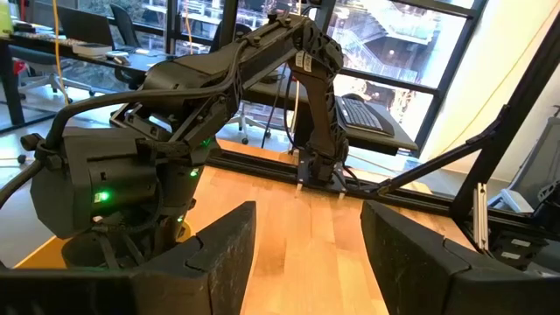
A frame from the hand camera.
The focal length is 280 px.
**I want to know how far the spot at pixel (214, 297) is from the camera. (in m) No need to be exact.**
roughly 0.06 m

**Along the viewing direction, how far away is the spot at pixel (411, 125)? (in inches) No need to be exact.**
roughly 134 in

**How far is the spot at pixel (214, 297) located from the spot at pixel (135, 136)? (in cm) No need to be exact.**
roughly 21 cm

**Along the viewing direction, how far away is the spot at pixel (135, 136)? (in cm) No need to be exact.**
roughly 23 cm

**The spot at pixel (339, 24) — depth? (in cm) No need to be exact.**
roughly 308 cm

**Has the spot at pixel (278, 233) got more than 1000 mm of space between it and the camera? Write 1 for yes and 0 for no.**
0

